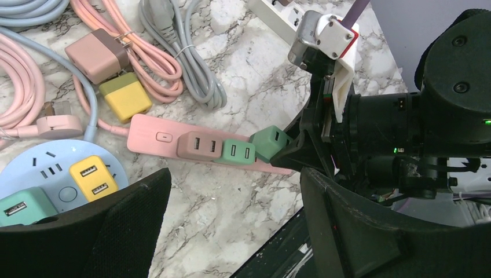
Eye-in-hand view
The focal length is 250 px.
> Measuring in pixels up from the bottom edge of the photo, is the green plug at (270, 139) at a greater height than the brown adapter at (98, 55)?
No
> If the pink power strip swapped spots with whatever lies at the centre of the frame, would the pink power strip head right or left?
Right
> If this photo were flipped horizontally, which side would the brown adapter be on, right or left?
Right
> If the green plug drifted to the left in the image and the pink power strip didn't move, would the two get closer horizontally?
Yes
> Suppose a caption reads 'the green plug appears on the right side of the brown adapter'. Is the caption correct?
Yes
